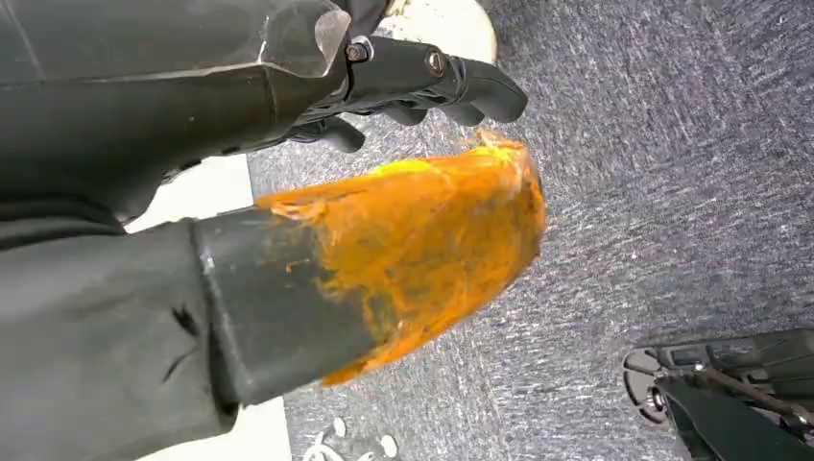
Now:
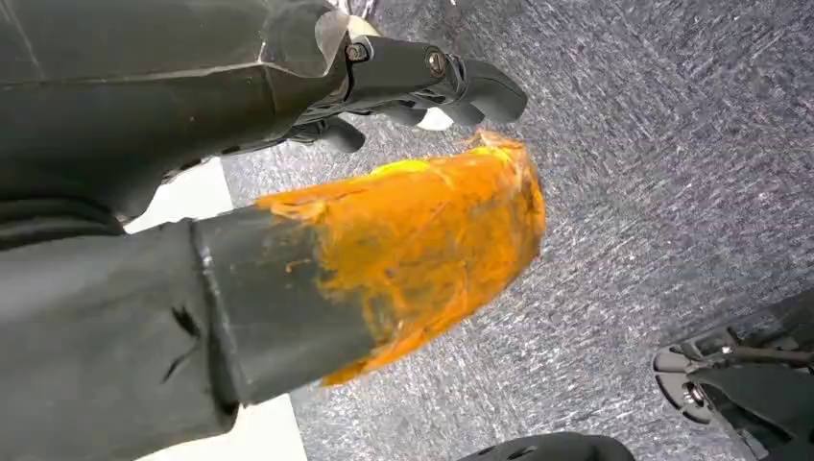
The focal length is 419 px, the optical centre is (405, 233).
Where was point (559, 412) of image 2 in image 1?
[523, 380]
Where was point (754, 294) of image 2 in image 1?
[742, 319]
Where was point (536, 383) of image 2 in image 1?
[508, 350]
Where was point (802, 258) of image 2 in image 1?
[802, 298]
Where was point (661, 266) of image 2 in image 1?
[660, 272]
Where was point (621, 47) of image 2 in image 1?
[688, 32]
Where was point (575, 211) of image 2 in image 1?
[589, 197]
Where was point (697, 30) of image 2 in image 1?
[778, 32]
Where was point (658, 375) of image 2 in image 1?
[626, 371]
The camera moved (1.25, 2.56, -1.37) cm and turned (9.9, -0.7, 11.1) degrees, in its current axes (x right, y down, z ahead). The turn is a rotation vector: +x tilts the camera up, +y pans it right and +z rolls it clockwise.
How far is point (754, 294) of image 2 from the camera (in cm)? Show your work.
Same point in image 1: (742, 319)
Lens distortion: small
Without the rotation = (742, 319) rotated by (-9.9, 0.7, -11.1) degrees = (782, 327)
Parallax in y = 327 - 294 = 33 px
Pixels from centre = 327 - 233 = 94 px
Depth = (focal length · move down - pixels from centre · move ahead) / parallax = (419 · 2.56 - 94 · (-1.37)) / 33 = (1072.64 - (-128.78)) / 33 = 1201.42 / 33 = 36.4 cm
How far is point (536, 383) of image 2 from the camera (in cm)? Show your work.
Same point in image 1: (508, 350)
Lens distortion: small
Without the rotation = (508, 350) rotated by (-9.9, 0.7, -11.1) degrees = (549, 408)
Parallax in y = 408 - 383 = 25 px
Pixels from centre = 408 - 233 = 175 px
Depth = (focal length · move down - pixels from centre · move ahead) / parallax = (419 · 2.56 - 175 · (-1.37)) / 25 = (1072.64 - (-239.75)) / 25 = 1312.39 / 25 = 52.5 cm
